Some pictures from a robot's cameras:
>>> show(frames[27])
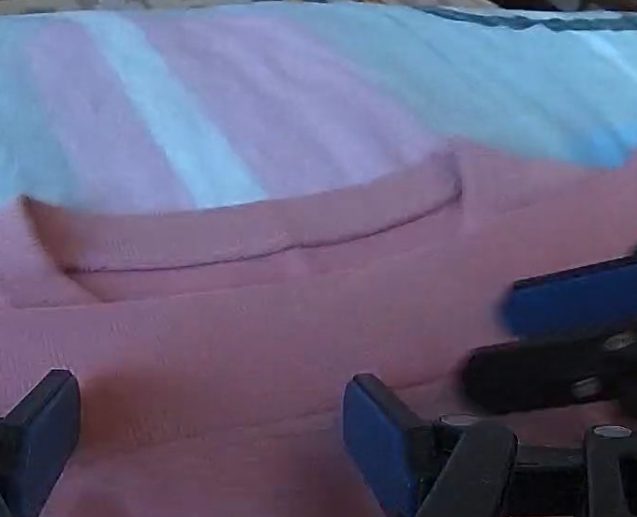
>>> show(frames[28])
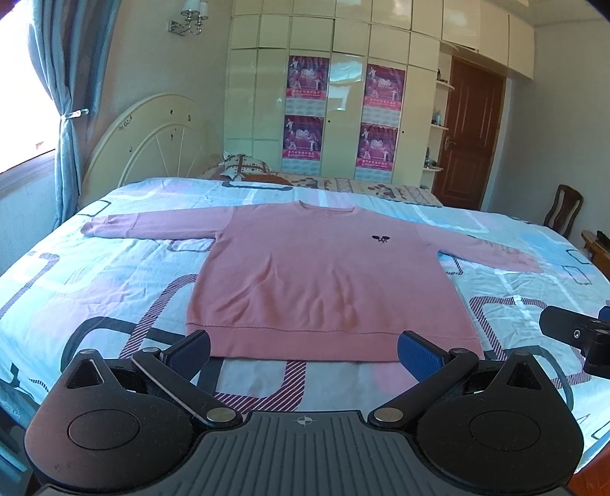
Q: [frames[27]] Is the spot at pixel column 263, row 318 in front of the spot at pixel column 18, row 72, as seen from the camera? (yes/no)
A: yes
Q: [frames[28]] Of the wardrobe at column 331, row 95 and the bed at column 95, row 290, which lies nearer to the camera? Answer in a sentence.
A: The nearer to the camera, of the wardrobe at column 331, row 95 and the bed at column 95, row 290, is the bed.
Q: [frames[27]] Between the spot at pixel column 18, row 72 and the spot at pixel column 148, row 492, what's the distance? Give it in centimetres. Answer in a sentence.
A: The direct distance between the spot at pixel column 18, row 72 and the spot at pixel column 148, row 492 works out to 21.5 cm.
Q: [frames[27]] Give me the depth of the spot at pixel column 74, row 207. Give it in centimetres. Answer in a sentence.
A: The picture puts the spot at pixel column 74, row 207 at a depth of 22.6 cm.
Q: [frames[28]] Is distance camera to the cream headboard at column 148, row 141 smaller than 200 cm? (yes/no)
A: yes
